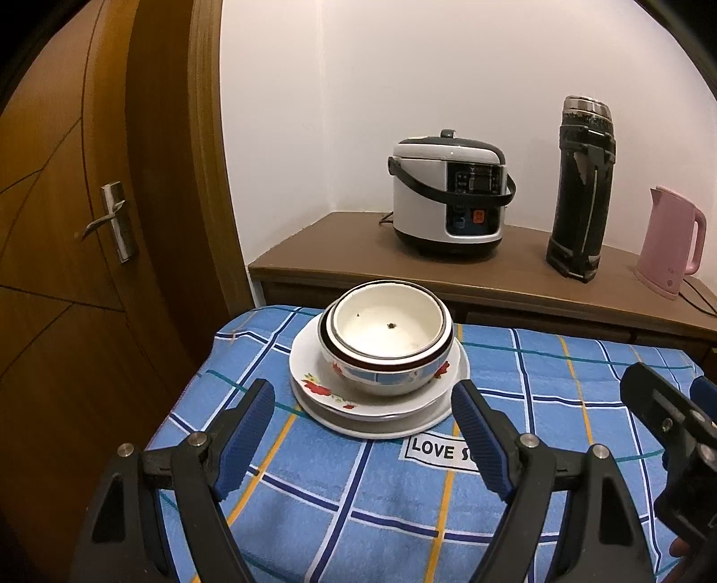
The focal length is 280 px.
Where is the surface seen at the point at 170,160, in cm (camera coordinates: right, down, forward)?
(-28.9, -22.5, 30.0)

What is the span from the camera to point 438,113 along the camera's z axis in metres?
0.547

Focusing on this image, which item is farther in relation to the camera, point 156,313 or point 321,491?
point 156,313

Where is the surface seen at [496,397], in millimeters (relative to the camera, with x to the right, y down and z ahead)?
(142, 93, 254)

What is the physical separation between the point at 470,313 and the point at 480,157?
0.776ft

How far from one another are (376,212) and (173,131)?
1.868ft

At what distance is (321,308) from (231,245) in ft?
0.606

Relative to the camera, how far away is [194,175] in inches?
12.03

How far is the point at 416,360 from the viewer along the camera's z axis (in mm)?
208

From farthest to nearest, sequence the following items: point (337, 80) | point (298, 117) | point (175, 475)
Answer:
point (337, 80) → point (298, 117) → point (175, 475)

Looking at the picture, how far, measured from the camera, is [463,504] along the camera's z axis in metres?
0.167

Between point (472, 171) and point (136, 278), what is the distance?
622 millimetres

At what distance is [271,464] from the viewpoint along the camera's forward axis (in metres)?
0.207

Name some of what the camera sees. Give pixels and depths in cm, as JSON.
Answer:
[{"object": "soft blue checked cloth", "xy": [358, 506], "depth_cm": 17.5}]

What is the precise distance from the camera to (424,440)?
224 mm

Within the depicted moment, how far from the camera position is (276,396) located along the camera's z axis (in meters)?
0.276

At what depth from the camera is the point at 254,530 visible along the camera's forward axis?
152mm

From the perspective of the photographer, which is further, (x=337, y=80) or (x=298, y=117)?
(x=337, y=80)
